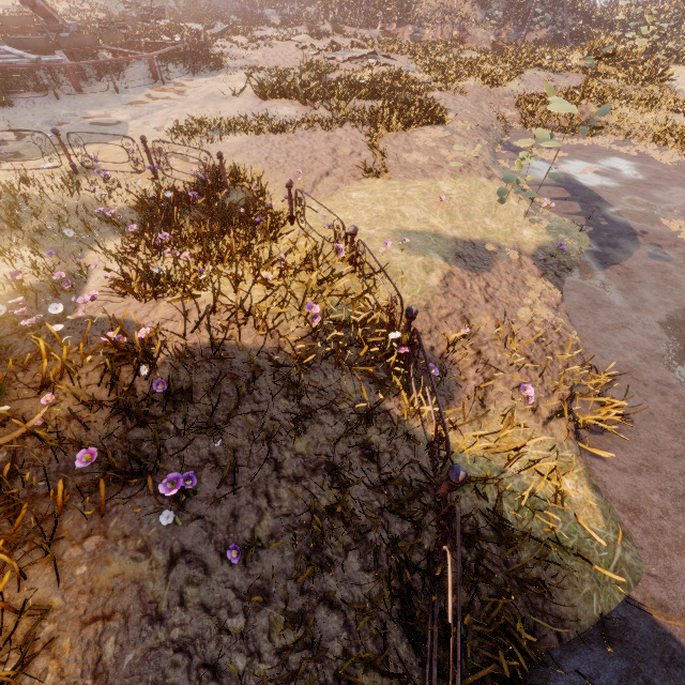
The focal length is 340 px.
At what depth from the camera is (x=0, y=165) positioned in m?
8.53

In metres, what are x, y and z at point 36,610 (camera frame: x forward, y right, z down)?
(2.68, -2.39, 2.09)

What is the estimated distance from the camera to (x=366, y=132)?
1116 cm

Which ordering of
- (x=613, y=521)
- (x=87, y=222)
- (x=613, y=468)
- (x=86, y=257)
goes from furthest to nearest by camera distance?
(x=87, y=222) → (x=86, y=257) → (x=613, y=468) → (x=613, y=521)

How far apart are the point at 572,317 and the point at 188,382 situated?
6.56 m

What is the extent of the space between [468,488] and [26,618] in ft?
12.8

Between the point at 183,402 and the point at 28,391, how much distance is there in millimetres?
1909

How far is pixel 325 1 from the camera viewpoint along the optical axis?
104ft

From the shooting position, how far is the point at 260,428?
11.6ft

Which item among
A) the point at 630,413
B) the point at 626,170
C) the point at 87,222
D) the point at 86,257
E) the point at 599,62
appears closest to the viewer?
the point at 630,413

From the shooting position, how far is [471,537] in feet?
10.7

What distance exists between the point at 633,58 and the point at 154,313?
2797cm

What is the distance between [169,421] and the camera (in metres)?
3.72

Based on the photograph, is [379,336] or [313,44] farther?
[313,44]

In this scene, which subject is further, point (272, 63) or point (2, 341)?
point (272, 63)

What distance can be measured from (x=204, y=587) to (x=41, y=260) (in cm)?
670

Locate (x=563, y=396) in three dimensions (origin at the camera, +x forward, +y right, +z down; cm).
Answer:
(509, 328, 80)

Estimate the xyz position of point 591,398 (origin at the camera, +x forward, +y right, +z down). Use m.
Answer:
(4.95, 3.60, 0.81)

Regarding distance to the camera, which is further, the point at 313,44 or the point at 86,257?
the point at 313,44

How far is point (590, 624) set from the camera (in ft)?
11.0

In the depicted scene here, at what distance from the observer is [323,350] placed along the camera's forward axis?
13.2 feet

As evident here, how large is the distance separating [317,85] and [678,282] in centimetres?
1420

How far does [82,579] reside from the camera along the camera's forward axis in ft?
9.25
